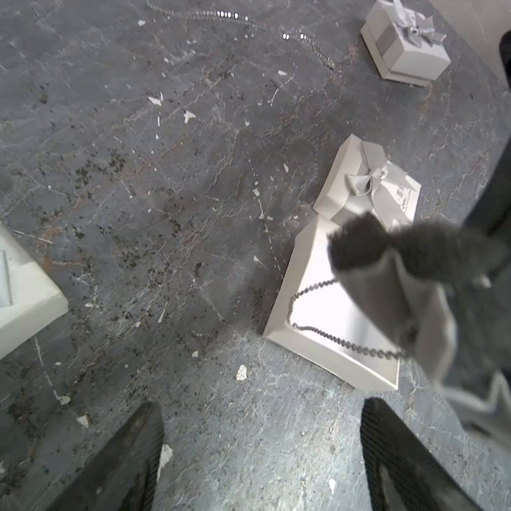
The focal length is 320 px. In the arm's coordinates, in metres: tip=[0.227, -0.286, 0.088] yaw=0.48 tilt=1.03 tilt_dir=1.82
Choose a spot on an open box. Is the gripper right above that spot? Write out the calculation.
Open box: at (341, 367)
Where the gripper would land: (206, 427)
Gap right in the picture ~ 0.072 m
Gap up in the picture ~ 0.029 m
Picture right, in the arm's axes = (cos(yaw), sin(yaw)) = (cos(0.48), sin(0.48)) = (0.887, 0.462)
Picture up, in the arm's axes = (-sin(yaw), cos(yaw)) = (-0.462, 0.887)
Move = gap right * picture right + gap up * picture up = 0.072 * (0.887, 0.462) + 0.029 * (-0.462, 0.887) = (0.050, 0.059) m
Goal = tip + move = (0.227, -0.286) + (0.050, 0.059) = (0.277, -0.227) m
Length of the move = sqrt(0.050**2 + 0.059**2) = 0.077 m
Lined up (within 0.02 m)? 0.077 >= 0.02, so no
